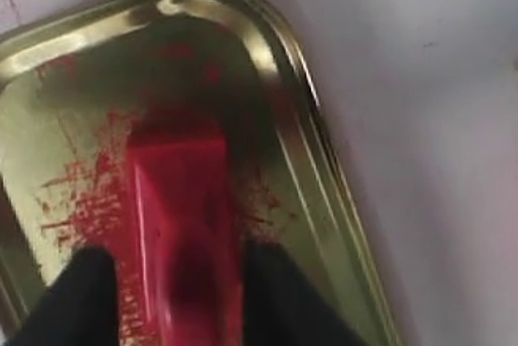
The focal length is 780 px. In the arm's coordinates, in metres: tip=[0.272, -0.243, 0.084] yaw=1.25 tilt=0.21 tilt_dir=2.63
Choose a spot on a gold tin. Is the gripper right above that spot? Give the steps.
Gold tin: at (35, 119)
Where the gripper would land: (173, 263)
Error right in the image ≈ -0.030 m
Error up in the image ≈ 0.017 m
Image right, in the arm's axes = (cos(yaw), sin(yaw)) = (cos(1.25), sin(1.25)) = (0.315, 0.949)
Image up, in the arm's axes = (-sin(yaw), cos(yaw)) = (-0.949, 0.315)
Move = error right × image right + error up × image up = -0.030 × (0.315, 0.949) + 0.017 × (-0.949, 0.315) = (-0.026, -0.023) m
Goal = tip + move = (0.272, -0.243) + (-0.026, -0.023) = (0.246, -0.266) m
Length of the move = √((-0.026)² + (-0.023)²) = 0.035 m
Lined up (within 0.02 m)? 0.035 ≥ 0.02, so no
